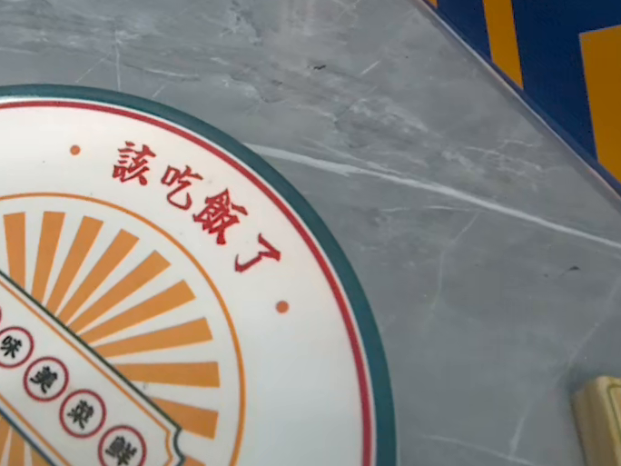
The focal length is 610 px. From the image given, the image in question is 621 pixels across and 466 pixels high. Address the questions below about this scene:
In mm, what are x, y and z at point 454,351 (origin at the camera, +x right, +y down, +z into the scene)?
(41, 34, 217)

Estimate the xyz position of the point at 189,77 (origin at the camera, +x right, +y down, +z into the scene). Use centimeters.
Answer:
(-5.6, -6.7, 27.2)

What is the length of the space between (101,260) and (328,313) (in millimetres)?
64

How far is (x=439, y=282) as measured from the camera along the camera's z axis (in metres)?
0.233

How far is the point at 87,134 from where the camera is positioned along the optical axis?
18.8 cm

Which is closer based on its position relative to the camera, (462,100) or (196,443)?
(196,443)

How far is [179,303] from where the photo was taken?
0.168 meters

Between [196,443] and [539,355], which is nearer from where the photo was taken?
[196,443]

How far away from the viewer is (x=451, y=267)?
0.781ft

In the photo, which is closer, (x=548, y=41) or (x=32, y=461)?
(x=32, y=461)

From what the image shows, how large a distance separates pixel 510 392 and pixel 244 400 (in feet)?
0.307

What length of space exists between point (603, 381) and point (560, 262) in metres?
0.054

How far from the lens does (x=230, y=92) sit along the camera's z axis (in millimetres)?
272

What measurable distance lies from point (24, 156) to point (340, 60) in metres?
0.168

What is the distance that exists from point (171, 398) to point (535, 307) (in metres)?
0.136

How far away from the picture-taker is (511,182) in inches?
10.71

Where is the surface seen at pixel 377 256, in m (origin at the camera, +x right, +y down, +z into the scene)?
(0.020, 0.007, 0.234)

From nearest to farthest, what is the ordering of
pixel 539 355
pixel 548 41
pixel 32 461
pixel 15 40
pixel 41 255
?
pixel 32 461
pixel 41 255
pixel 539 355
pixel 15 40
pixel 548 41

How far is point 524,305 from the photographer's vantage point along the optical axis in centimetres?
23.5

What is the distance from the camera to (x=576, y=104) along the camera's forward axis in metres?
0.366

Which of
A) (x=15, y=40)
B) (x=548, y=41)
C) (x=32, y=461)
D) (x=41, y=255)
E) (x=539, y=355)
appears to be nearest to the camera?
(x=32, y=461)

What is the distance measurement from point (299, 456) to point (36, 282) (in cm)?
8.1

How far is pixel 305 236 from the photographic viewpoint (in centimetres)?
17.7
